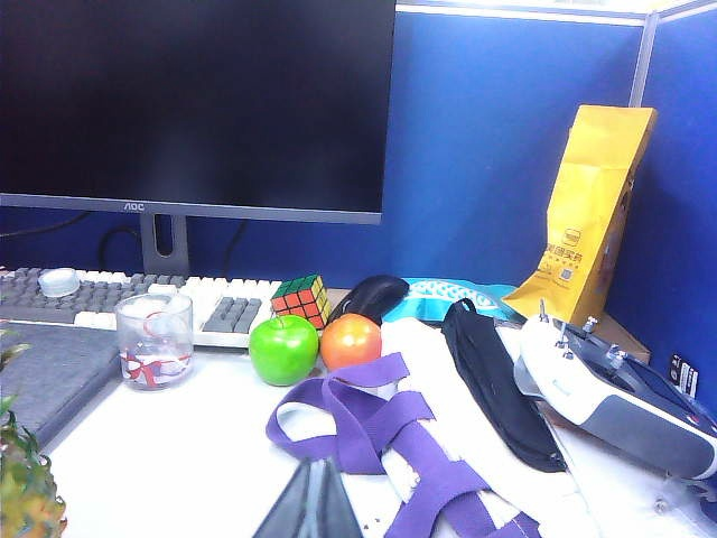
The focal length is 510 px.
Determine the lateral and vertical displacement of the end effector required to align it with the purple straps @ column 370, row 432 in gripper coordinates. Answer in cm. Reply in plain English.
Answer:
To center the purple straps @ column 370, row 432 on the tool axis, the gripper moves 0.8 cm right and 28.2 cm down.
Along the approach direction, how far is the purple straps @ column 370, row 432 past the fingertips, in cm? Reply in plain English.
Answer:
The fingertips would draw even with the purple straps @ column 370, row 432 after a forward move of 25.0 cm.
